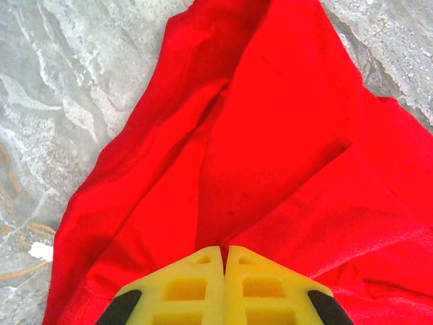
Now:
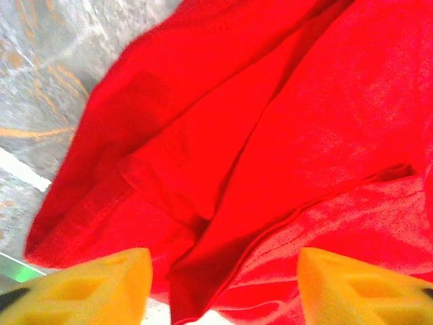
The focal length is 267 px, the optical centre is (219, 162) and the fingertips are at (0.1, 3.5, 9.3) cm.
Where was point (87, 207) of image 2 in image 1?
[68, 315]
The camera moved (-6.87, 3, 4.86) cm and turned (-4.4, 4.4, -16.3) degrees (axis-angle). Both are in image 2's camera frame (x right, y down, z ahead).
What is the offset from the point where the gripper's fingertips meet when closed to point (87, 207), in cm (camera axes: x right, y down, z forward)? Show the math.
Match in image 1: (68, 315)
Lens distortion: small
Without the rotation = (68, 315) rotated by (4.4, -4.4, 16.3) degrees = (10, 245)
Disparity in x = 10 - 87 = -77 px
Pixels from centre = 10 - 219 = -209 px
Depth = (focal length * move right - pixels from centre * move ahead) / disparity = (267 * (-6.87) - (-209) * 4.86) / (-77) = (-1834.29 - (-1015.74)) / (-77) = -818.55 / (-77) = 10.6 cm
Right of the camera = (x - centre x) * depth / focal length = (87 - 219) * 10.6 / 267 = -5.2 cm
Down from the camera = (y - centre y) * depth / focal length = (207 - 162) * 10.6 / 267 = 1.8 cm
Offset = (right, down, depth) - fingertips = (-5.2, 1.8, 10.6) - (0.1, 3.5, 9.3) = (-5.3, -1.7, 1.3) cm
Between the fingers? no
